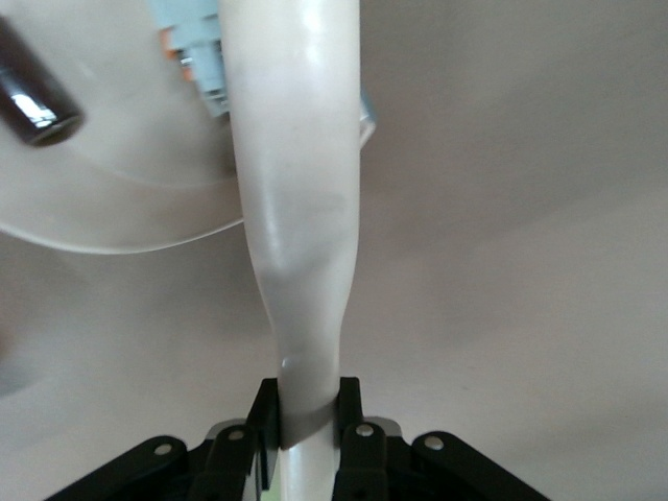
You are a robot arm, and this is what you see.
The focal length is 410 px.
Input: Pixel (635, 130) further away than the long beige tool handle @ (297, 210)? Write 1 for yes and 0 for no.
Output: 1
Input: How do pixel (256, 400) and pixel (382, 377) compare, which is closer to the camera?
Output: pixel (256, 400)
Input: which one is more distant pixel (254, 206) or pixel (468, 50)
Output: pixel (468, 50)
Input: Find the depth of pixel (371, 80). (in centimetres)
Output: 19.8
